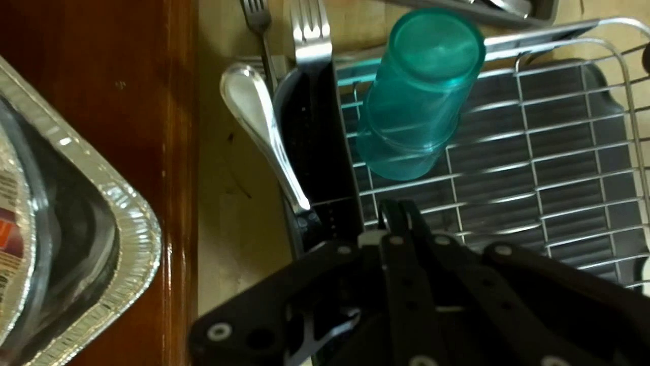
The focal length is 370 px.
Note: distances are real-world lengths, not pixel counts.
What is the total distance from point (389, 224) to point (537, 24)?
393mm

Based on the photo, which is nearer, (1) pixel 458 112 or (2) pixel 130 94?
(2) pixel 130 94

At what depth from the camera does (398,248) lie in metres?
0.122

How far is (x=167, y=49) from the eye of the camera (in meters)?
0.267

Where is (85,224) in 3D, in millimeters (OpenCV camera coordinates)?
(-166, 28, 256)

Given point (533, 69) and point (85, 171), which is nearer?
point (85, 171)

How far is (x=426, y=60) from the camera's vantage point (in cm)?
24.8

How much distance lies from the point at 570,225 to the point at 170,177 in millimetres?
404

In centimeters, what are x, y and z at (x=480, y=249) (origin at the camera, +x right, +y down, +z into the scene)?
(16.5, 7.0, 40.2)

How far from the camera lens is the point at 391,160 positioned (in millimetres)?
341

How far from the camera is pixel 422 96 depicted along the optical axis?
0.258 meters

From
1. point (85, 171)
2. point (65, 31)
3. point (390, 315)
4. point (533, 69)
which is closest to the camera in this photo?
point (390, 315)

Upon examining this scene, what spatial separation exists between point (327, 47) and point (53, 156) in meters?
0.187

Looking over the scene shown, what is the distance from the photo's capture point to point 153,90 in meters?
0.265

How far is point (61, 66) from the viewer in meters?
0.259

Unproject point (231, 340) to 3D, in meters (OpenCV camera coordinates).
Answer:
(-0.021, 0.035, 0.083)

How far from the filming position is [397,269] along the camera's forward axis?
0.103m

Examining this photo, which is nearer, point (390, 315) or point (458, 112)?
point (390, 315)

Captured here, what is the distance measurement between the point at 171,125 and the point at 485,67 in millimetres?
317

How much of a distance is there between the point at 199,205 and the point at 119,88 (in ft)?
0.604

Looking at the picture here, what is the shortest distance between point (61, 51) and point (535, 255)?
309mm

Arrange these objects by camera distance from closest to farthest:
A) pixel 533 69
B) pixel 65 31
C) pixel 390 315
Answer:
1. pixel 390 315
2. pixel 65 31
3. pixel 533 69

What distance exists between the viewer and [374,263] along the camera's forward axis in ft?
0.402
